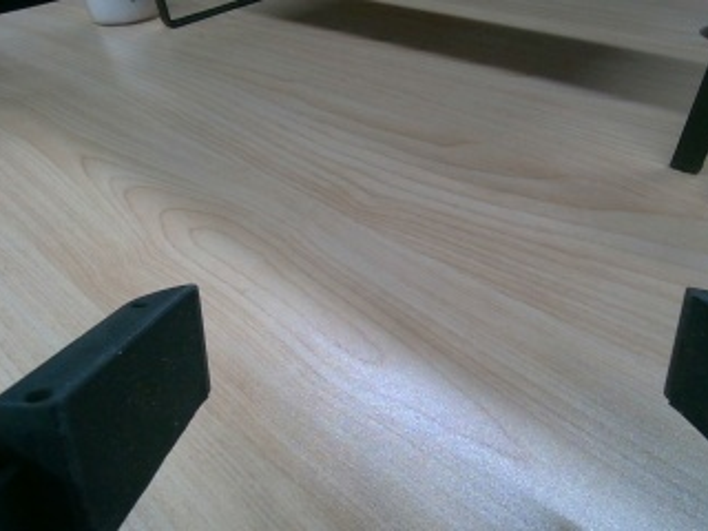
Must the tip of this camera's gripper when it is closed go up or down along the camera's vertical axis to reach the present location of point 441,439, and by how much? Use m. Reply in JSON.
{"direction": "down", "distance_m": 0.038}

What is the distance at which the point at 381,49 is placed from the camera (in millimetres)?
322

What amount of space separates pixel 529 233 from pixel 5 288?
7.35 inches

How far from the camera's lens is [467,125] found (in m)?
0.239

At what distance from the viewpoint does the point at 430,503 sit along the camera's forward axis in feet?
0.360

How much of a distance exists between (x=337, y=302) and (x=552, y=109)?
0.169 metres

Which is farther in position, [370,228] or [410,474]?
[370,228]

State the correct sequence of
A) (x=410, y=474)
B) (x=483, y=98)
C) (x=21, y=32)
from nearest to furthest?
(x=410, y=474), (x=483, y=98), (x=21, y=32)

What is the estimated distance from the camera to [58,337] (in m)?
0.157

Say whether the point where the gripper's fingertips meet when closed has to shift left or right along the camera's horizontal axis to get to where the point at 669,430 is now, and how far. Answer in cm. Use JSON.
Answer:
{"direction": "right", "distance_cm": 6.3}

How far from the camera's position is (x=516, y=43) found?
319 mm

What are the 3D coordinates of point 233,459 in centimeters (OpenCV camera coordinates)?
(-3.0, 4.8, 12.2)

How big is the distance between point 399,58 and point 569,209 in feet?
0.575

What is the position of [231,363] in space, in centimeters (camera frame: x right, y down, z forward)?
(-3.6, 2.9, 14.4)

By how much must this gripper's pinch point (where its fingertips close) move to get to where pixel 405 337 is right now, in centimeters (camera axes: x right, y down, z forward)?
(-0.2, 1.5, 3.4)

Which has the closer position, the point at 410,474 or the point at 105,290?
the point at 410,474

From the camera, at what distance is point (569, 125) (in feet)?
0.763

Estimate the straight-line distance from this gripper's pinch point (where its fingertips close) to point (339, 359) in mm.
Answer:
43

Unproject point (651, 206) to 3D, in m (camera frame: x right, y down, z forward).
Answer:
(0.118, -0.023, 0.181)

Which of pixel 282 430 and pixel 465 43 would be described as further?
pixel 465 43

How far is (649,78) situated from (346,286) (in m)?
0.234

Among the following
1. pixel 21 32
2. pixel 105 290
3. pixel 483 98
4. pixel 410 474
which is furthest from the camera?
pixel 21 32

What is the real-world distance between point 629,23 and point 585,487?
356 millimetres

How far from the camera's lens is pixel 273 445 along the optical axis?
124 millimetres

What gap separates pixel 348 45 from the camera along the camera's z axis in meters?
0.330

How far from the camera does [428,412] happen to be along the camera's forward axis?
0.415 feet

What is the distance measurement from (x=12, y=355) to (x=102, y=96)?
0.633 feet
